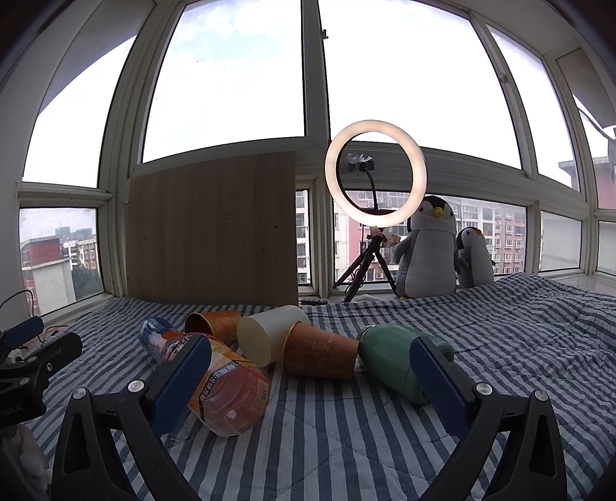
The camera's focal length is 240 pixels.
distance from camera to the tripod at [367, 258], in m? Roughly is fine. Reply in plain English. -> Seen from the camera, the tripod at [367, 258] lies at a depth of 0.58 m.
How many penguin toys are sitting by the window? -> Two
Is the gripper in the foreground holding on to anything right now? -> No, it looks empty
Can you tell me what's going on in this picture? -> A robot gripper faces a few cups and bottle-like containers lying on striped fabric, with a lit ring light and two penguin plush toys in front of large windows.
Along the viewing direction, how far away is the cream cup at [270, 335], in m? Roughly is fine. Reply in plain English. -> The cream cup at [270, 335] sits 0.29 m from the camera.
